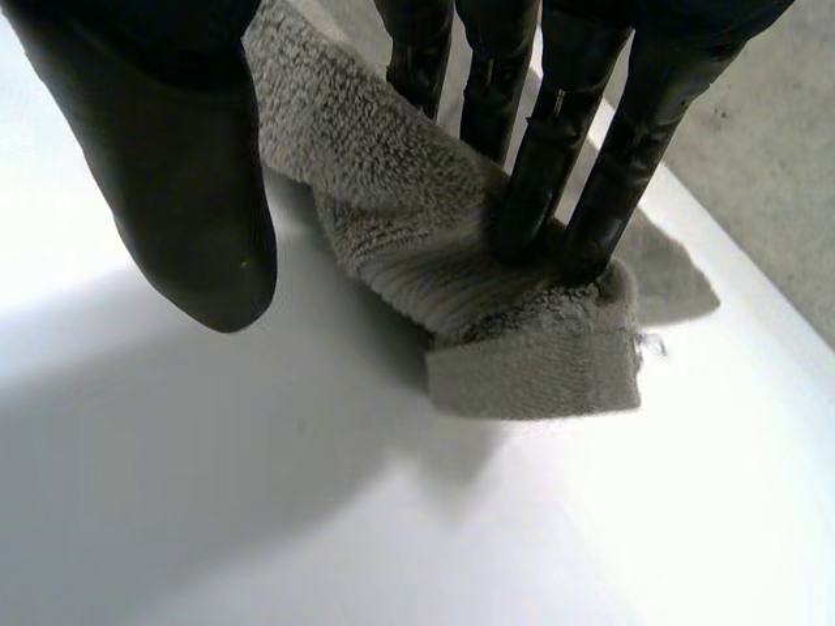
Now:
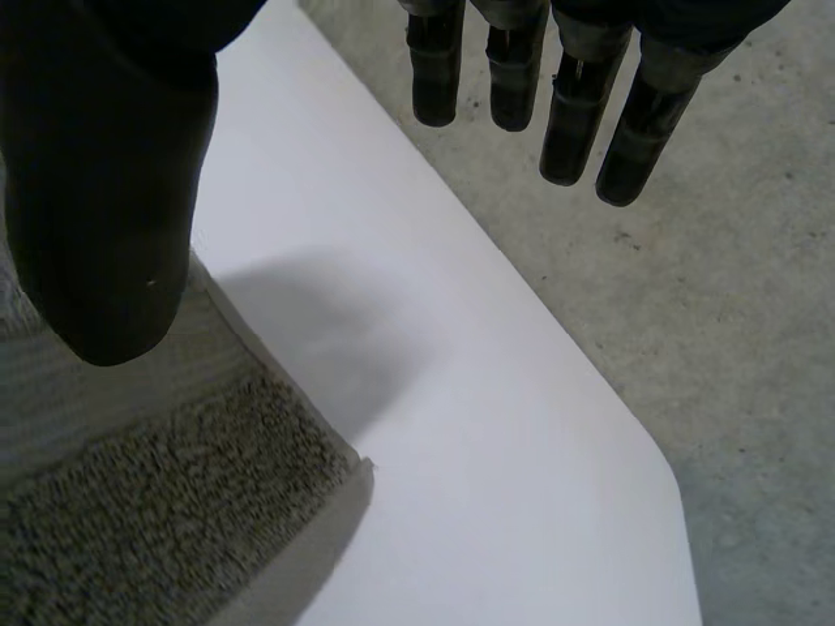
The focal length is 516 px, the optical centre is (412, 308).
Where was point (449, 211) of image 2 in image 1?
[695, 216]
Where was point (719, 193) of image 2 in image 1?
out of view
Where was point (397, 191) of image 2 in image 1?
[655, 199]
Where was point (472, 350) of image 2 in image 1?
[743, 338]
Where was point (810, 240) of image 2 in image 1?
out of view
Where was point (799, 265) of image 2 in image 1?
out of view
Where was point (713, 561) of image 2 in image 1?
out of view
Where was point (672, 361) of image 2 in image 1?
out of view
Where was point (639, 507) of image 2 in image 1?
out of view
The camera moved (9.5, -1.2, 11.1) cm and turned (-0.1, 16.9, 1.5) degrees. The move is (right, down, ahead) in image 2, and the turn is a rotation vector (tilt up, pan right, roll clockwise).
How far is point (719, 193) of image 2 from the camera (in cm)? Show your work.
Same point in image 1: out of view, so can't triangulate
Depth by eye ≈ 47.7 cm
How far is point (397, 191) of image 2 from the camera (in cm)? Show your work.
Same point in image 1: (655, 199)
Lens distortion: small
With the camera's turn undone = (655, 199) rotated by (0.1, -16.9, -1.5) degrees = (485, 203)
Shift in x = 485 - 397 = 88 px
Pixels from centre = 485 - 412 = 73 px
Depth = (focal length * move right - pixels from centre * move ahead) / shift = (516 * 9.5 - 73 * 11.1) / 88 = (4902 - 810.3) / 88 = 4091.7 / 88 = 46.5 cm
